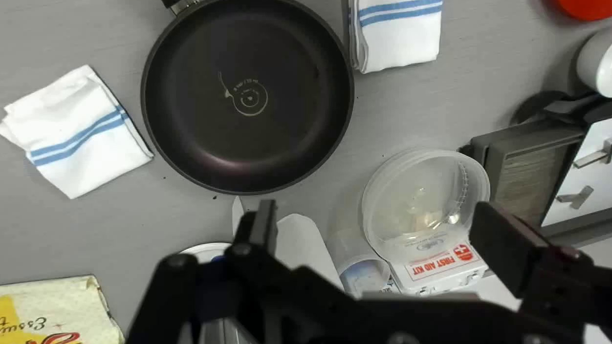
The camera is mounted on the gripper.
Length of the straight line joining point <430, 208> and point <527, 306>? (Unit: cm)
64.0 cm.
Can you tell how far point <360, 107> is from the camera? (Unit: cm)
62.0 cm.
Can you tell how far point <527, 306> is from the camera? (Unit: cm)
8.6 cm.
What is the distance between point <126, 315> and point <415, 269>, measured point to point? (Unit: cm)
59.3 cm.
